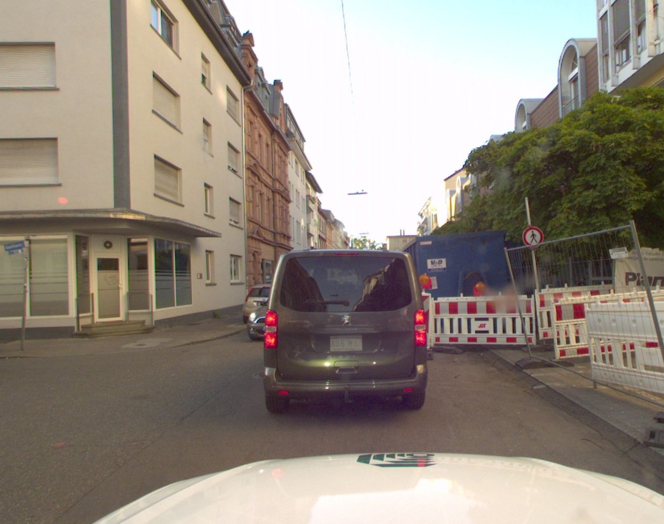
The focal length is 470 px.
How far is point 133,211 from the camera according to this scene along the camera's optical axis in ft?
48.4

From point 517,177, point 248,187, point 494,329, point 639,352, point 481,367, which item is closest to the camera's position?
point 639,352

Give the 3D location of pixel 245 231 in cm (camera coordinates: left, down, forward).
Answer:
(447, -160, 2650)

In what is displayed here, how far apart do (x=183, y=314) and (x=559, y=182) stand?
44.7 ft

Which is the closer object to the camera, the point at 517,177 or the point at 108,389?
the point at 108,389

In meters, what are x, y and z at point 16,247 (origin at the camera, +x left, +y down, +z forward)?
(7.38, -0.32, 12.31)

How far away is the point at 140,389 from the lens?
7172mm

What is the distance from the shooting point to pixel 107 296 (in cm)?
1559

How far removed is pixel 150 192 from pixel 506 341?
1197 centimetres

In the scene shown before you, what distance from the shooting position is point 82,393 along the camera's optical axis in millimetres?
7191

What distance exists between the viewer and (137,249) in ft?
65.3

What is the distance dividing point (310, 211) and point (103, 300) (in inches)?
1528

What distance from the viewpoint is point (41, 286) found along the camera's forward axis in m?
14.5

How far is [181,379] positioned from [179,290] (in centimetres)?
1063

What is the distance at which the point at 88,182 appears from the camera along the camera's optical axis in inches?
567

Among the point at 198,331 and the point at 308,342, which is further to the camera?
the point at 198,331

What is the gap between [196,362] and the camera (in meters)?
9.37

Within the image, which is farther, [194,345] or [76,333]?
[76,333]

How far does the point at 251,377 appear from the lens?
7556 mm

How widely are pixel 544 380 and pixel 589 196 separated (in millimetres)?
3630

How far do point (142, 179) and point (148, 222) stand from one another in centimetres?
135

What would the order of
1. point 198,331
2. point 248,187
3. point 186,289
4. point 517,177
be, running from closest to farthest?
point 517,177 → point 198,331 → point 186,289 → point 248,187

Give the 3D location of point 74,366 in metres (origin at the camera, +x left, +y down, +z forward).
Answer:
(4.95, 2.03, 9.93)
